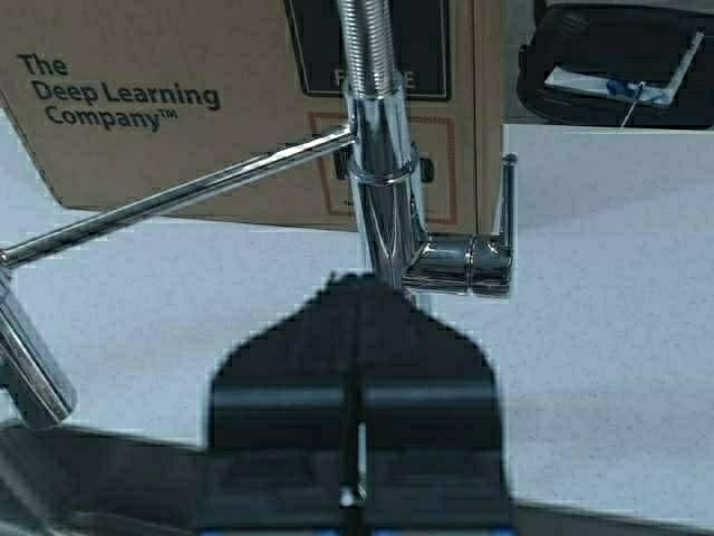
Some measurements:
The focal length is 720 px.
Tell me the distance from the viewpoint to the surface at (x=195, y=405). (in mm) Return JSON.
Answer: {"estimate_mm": 637}
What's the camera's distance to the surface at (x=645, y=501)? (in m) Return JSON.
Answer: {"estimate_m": 0.534}
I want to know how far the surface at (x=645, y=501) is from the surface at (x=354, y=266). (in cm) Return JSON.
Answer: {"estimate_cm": 36.4}
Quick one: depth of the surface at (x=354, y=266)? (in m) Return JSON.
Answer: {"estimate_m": 0.758}
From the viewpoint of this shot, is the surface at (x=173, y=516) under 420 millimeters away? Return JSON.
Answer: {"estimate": false}
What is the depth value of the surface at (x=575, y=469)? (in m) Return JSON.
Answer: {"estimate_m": 0.559}
